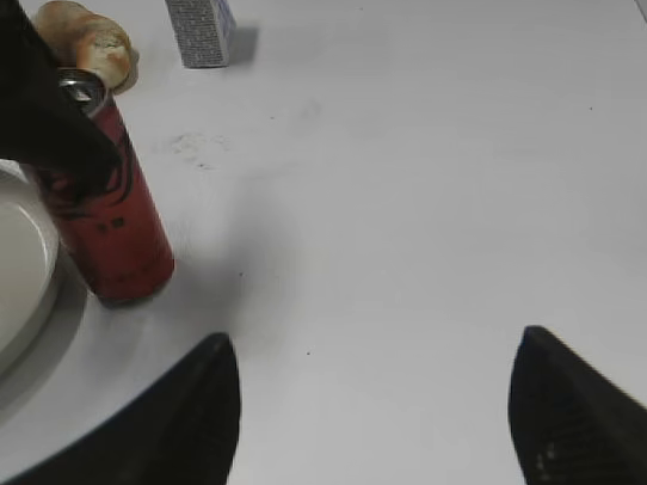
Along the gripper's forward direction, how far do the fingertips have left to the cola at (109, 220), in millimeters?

218 mm.

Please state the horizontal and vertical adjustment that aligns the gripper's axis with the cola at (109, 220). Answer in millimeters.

Left 149 mm; down 47 mm.

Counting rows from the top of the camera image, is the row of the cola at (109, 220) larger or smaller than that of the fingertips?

Smaller.

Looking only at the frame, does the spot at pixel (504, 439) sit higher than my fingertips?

No.

